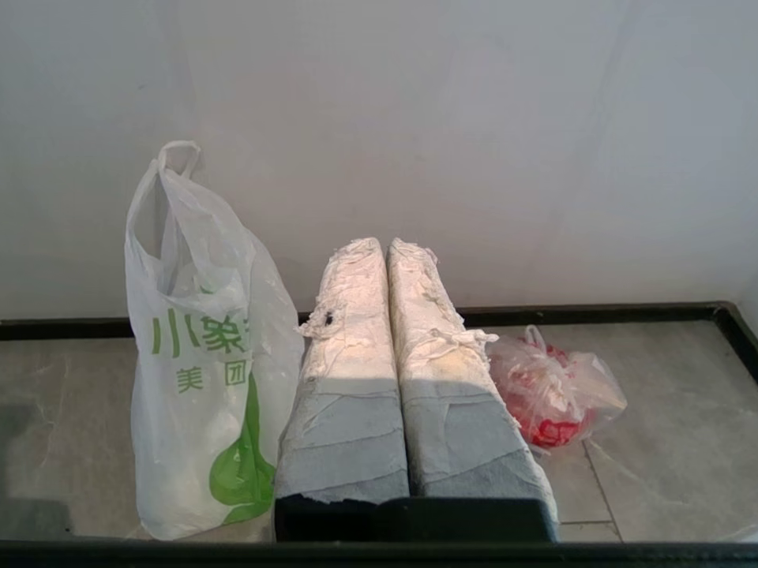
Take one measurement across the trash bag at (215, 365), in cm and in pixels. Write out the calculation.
True size ≈ 42.6 cm
Endpoints: (209, 190), (222, 524)
Apparent size = √((222 − 209)² + (524 − 190)²) = 334 px
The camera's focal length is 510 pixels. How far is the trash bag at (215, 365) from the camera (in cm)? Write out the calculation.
Distance from the camera = focal length × true size ÷ apparent size = 510 × 42.6 ÷ 334 = 65.0 cm
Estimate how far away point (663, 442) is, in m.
0.799
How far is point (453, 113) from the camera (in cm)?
65.8
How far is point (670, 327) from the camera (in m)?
0.967
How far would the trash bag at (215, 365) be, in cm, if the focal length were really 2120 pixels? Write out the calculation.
Distance from the camera = focal length × true size ÷ apparent size = 2120 × 42.6 ÷ 334 = 270.4 cm
